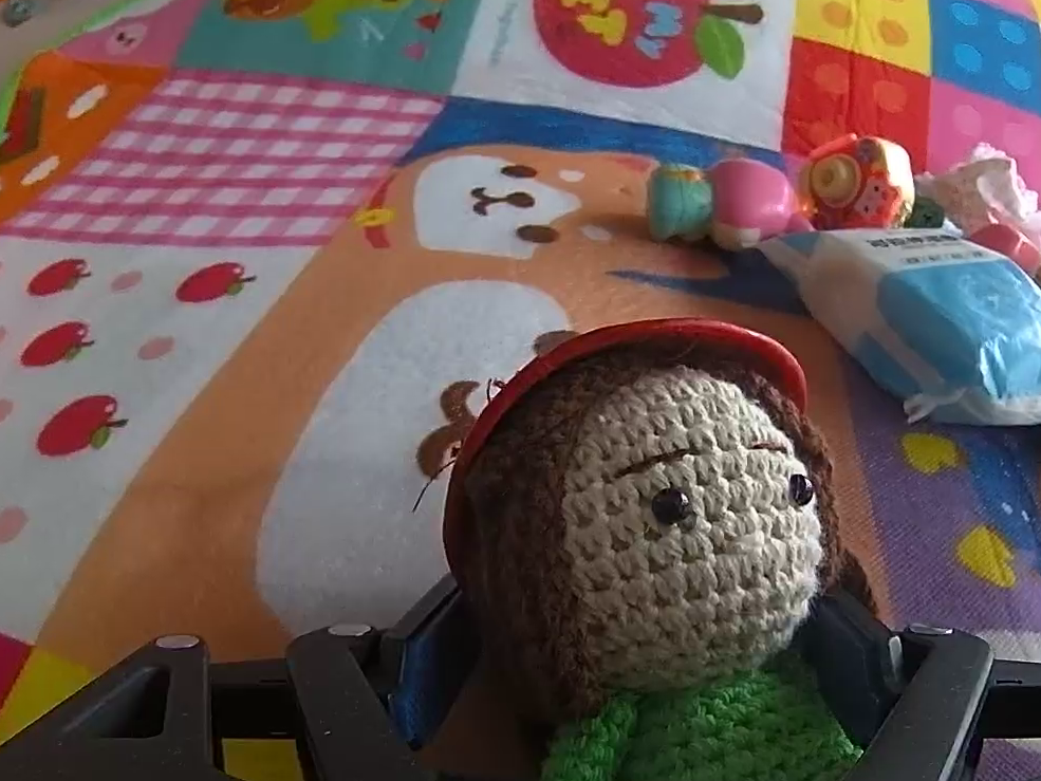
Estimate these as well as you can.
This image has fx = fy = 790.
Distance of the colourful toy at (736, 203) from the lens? Around 30.0 centimetres.
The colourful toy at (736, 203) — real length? Around 6.3 centimetres.
